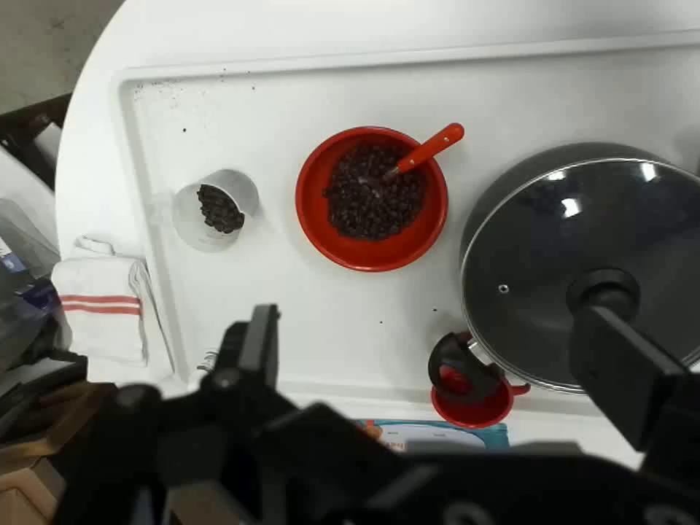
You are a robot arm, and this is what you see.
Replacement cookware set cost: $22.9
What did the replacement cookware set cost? $22.9
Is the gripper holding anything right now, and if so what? Nothing clearly visible between the jaws
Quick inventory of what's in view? A red bowl of dark beans with a spoon, a small clear cup of dark beans, a lidded dark pan, a small red cup, and a white cloth with red stripes, on and around a white tray.
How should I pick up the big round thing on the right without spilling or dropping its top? Keep it level and hold it by the body rather than the lid knob, since the lid may lift off.
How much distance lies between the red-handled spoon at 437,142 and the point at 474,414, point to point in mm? 353 millimetres
